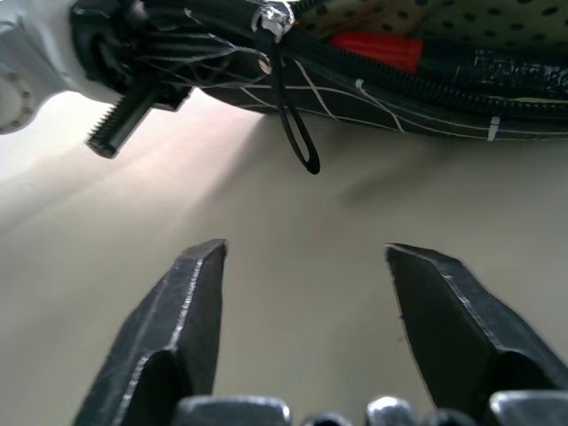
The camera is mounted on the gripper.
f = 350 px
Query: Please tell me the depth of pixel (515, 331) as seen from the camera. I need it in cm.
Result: 6.2cm
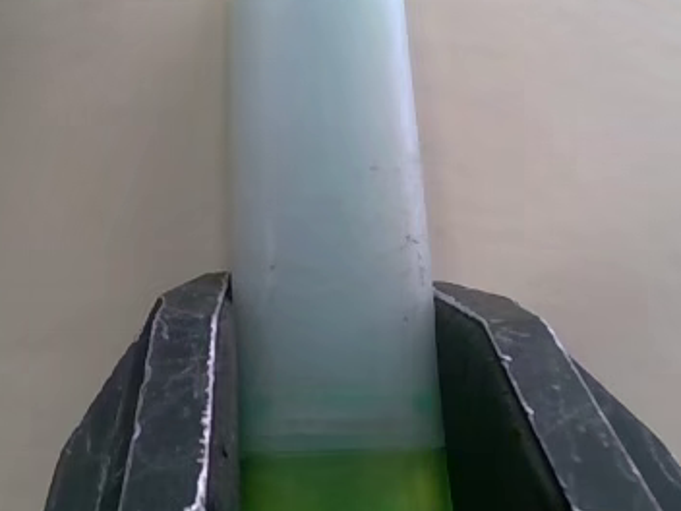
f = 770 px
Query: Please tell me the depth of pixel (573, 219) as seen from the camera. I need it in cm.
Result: 11.8cm
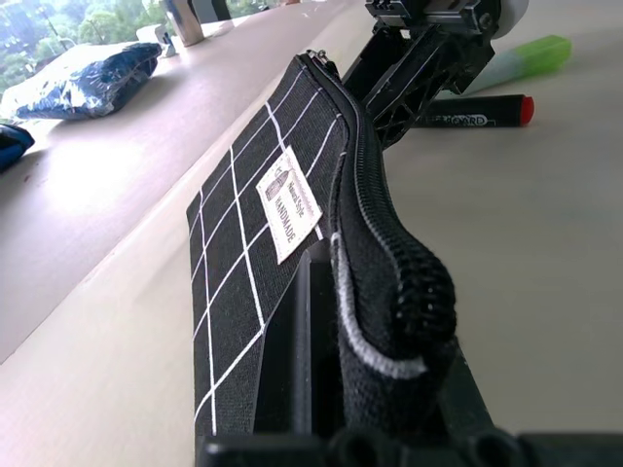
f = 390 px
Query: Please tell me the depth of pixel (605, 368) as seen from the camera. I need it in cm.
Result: 11.5cm
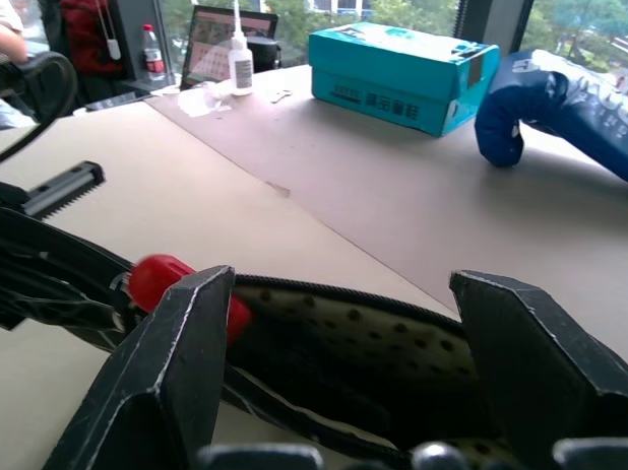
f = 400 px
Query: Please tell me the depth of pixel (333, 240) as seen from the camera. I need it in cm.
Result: 32.5cm
